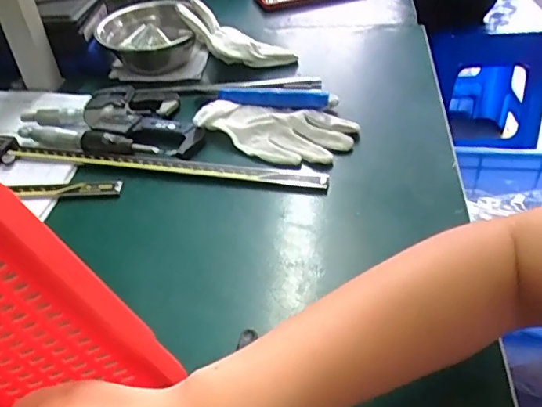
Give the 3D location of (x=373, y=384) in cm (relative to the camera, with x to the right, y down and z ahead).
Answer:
(5.0, 8.9, 25.8)

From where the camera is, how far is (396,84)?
0.550 metres

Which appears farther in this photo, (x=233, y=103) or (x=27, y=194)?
(x=233, y=103)

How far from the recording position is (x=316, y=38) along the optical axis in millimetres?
643

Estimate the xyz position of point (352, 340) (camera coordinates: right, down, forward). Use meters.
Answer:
(0.038, 0.065, 0.247)

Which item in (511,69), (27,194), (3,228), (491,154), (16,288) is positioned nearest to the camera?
(3,228)

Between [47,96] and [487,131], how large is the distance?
1.463 meters

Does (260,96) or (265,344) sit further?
(260,96)

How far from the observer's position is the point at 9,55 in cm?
56.0

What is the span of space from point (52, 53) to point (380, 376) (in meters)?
0.499

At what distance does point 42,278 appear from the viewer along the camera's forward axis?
9.42 inches

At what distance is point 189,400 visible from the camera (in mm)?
229

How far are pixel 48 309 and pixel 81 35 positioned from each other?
41.6 cm

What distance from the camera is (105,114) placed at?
52.4cm

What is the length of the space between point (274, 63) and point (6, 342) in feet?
1.404

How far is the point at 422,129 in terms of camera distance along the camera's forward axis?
0.492 meters

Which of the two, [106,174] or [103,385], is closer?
[103,385]

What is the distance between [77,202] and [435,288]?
1.074 feet

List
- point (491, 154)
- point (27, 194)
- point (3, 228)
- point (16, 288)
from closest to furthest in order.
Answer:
point (3, 228)
point (16, 288)
point (27, 194)
point (491, 154)

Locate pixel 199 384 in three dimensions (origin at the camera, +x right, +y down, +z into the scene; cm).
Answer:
(-3.2, 8.1, 23.6)

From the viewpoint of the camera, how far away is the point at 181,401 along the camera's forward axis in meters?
0.231

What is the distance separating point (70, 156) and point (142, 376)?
0.922 feet

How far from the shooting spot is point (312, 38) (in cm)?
64.5
